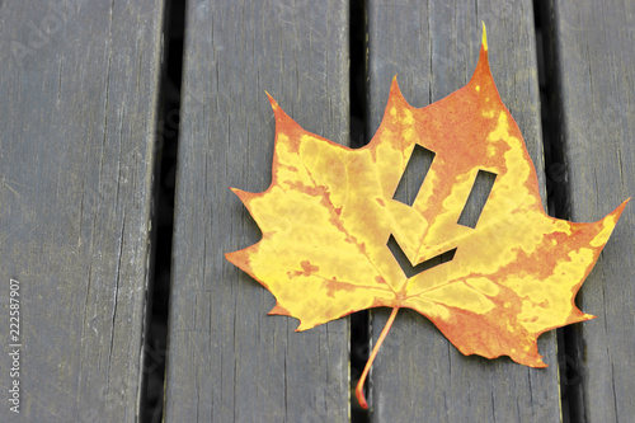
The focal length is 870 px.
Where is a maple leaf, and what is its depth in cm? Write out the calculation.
Location: (363, 215)
Opposite edges: (238, 192), (596, 257)
Apparent span = √((596 - 238)² + (257 - 192)²) = 364 px
True span ≈ 15.6 cm
Depth = focal length · true span / apparent span = 870 · 15.6 / 364 = 37.3 cm
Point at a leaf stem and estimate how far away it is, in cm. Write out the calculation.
Location: (372, 358)
Opposite edges: (360, 404), (396, 306)
Apparent span = √((396 - 360)² + (404 - 306)²) = 104 px
True span ≈ 4.4 cm
Depth = focal length · true span / apparent span = 870 · 4.4 / 104 = 36.8 cm
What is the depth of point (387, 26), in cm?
42.4
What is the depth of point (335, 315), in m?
0.370
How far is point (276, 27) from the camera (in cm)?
42.2
